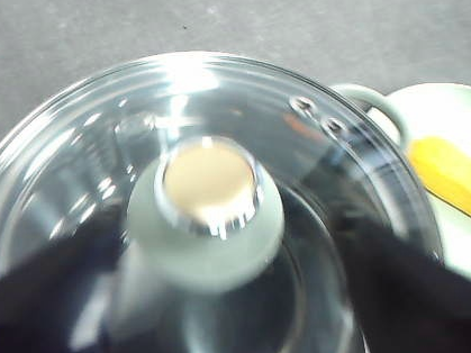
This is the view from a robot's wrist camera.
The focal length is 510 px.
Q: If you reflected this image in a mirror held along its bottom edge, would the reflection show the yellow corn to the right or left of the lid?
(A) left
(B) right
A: (B)
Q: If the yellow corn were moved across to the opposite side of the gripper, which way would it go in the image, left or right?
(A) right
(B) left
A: (B)
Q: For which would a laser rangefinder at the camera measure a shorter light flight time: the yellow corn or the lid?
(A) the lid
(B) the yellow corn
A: (A)
